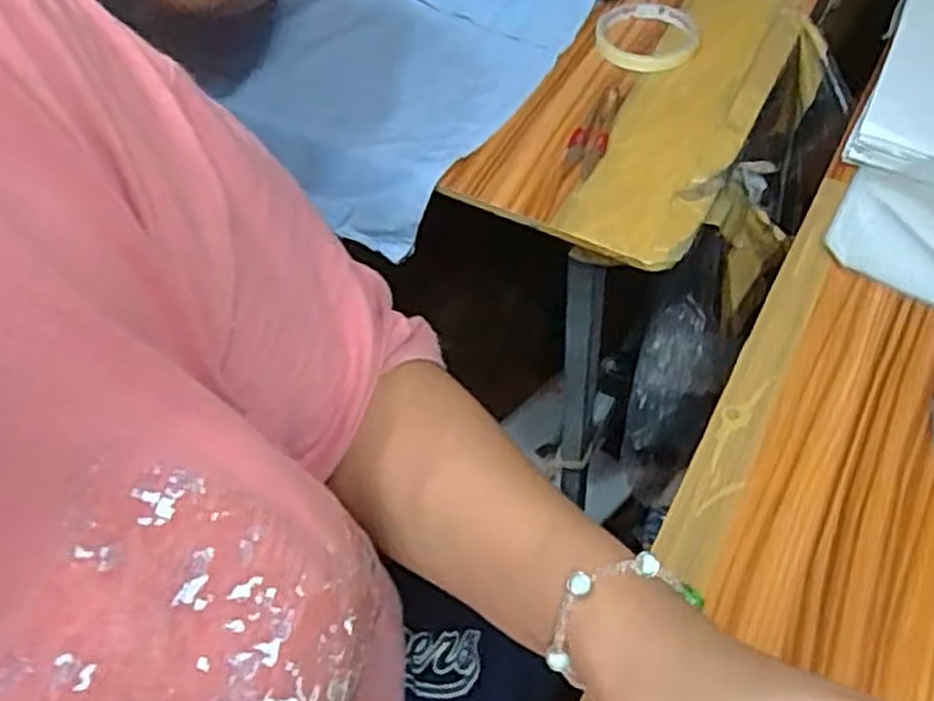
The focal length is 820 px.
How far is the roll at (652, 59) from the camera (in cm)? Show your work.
Opposite edges: (592, 38), (699, 38)
True span ≈ 9.0 cm
Apparent span = 699 - 592 = 107 px
Depth = focal length * true span / apparent span = 820 * 9.0 / 107 = 69.0 cm
